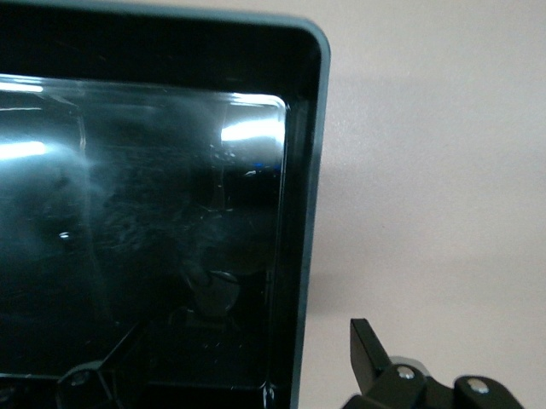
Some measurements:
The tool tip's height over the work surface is 0.077m.
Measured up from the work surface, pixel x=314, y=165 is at 0.098m.
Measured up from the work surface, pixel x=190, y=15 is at 0.105m.
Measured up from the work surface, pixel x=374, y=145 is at 0.000m.
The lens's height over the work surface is 0.231m.
